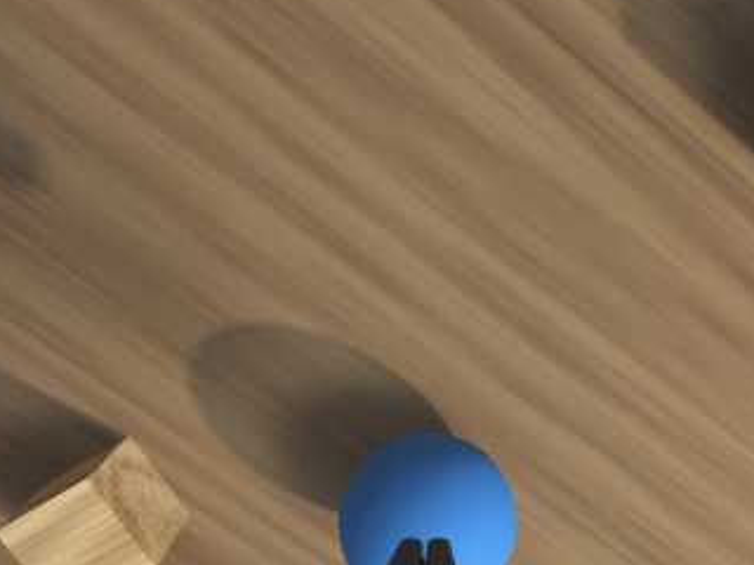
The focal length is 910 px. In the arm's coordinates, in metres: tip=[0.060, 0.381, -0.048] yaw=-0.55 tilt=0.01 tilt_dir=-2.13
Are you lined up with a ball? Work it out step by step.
Ball: pixel (430, 504)
Going straight down, the gripper lands at: (437, 460)
Error right in the picture ≈ -0.002 m
Error up in the picture ≈ -0.006 m
Picture right, in the arm's axes = (cos(yaw), sin(yaw)) = (cos(-0.55), sin(-0.55)) = (0.853, -0.523)
Picture up, in the arm's axes = (-sin(yaw), cos(yaw)) = (0.523, 0.853)
Move = error right × picture right + error up × picture up = -0.002 × (0.853, -0.523) + (-0.006) × (0.523, 0.853) = (-0.005, -0.004) m
New position = tip + move = (0.060, 0.381) + (-0.005, -0.004) = (0.055, 0.377) m
Distance to move = √((-0.005)² + (-0.004)²) = 0.006 m
Lined up (within 0.02 m)? 0.006 < 0.02, so yes
